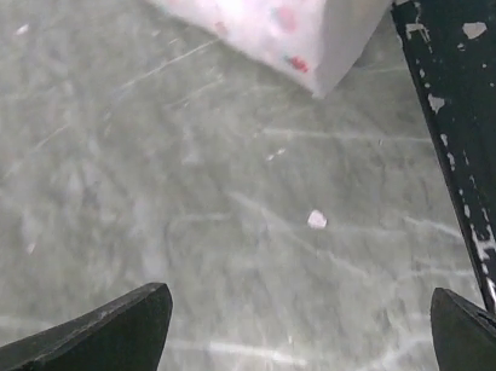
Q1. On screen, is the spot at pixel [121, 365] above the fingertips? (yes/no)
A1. No

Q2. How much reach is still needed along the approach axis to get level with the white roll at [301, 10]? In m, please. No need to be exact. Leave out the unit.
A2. 0.10

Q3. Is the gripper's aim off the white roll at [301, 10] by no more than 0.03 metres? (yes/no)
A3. No

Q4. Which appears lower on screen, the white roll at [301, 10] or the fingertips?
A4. The fingertips

